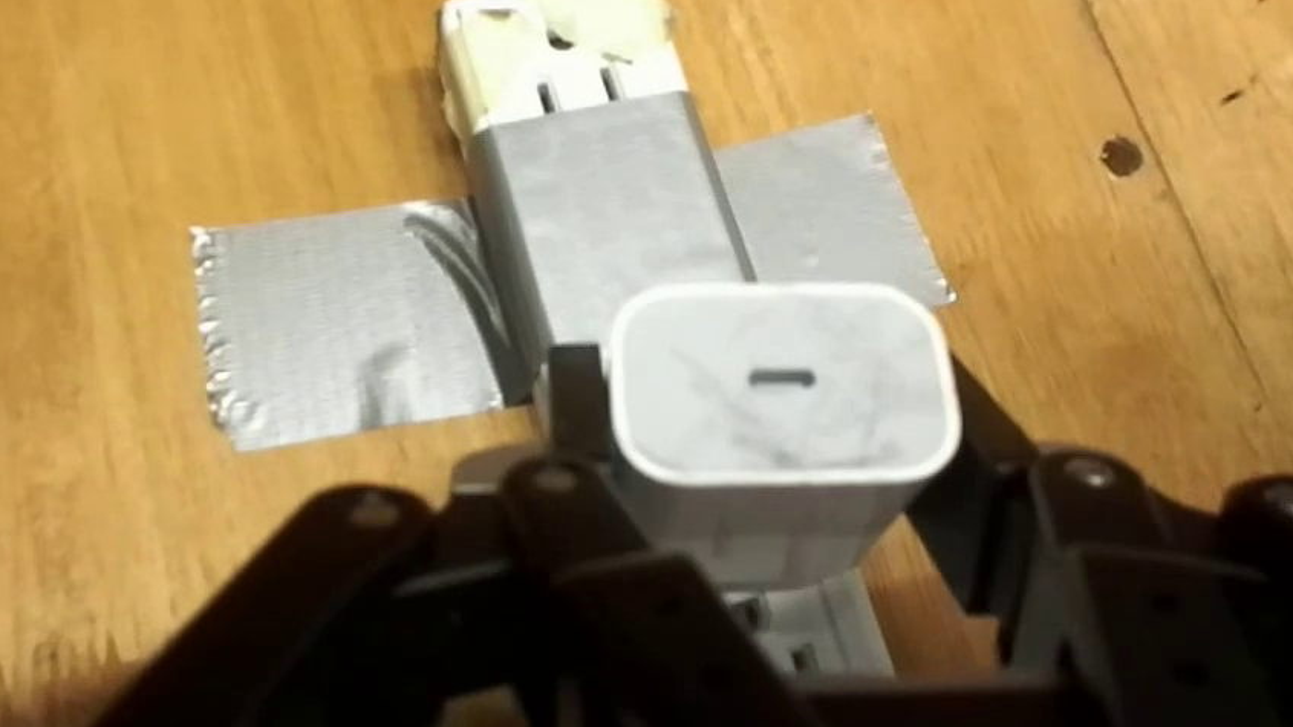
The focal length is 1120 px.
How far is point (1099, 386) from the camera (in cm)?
24.0
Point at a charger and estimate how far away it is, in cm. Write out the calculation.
Pixel: (785, 438)
Opposite edges: (610, 443), (961, 423)
Size in pixels = √((961 - 610)² + (443 - 423)²) = 352 px
True size ≈ 4.4 cm
Distance from the camera = focal length · true size / size in pixels = 1120 · 4.4 / 352 = 14.0 cm
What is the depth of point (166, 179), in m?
0.24
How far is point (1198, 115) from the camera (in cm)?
26.4
